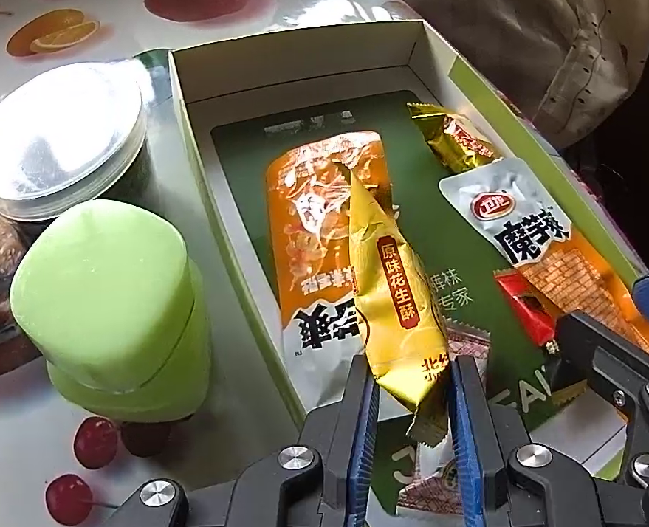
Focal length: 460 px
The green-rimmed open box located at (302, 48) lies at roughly 221 mm from the camera.
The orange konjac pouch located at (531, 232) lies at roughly 165 mm from the camera.
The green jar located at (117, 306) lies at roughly 102 mm from the camera.
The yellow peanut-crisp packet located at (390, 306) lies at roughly 112 mm from the camera.
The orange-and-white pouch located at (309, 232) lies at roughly 178 mm from the camera.
